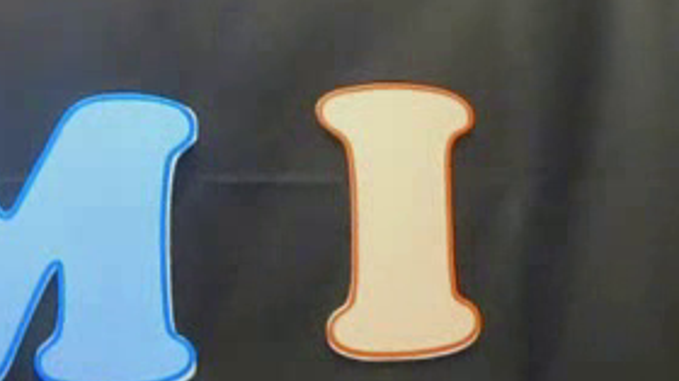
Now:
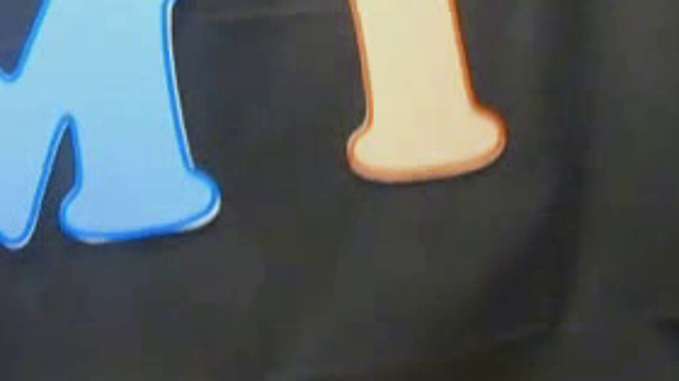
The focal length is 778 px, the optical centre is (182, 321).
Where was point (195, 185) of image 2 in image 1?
[173, 347]
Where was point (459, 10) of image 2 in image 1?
[453, 194]
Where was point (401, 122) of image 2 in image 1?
[382, 303]
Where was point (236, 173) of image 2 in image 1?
[214, 339]
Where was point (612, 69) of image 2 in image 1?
[593, 257]
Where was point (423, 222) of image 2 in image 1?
out of view
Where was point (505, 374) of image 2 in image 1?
out of view
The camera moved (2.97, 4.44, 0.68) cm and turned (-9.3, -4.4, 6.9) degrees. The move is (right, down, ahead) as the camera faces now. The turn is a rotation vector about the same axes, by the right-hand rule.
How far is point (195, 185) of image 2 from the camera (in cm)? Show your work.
Same point in image 1: (173, 347)
Lens distortion: too large to triangulate
Estimated depth: about 69.6 cm
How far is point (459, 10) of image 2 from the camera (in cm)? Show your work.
Same point in image 1: (453, 194)
Lens distortion: too large to triangulate
Estimated depth: about 67.6 cm
